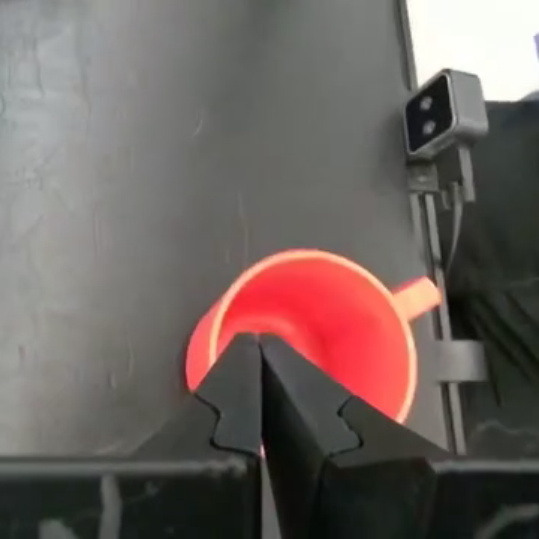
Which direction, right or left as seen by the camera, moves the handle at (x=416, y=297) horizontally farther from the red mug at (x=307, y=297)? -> right
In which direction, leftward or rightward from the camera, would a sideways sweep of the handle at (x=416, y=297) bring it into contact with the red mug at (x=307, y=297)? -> leftward
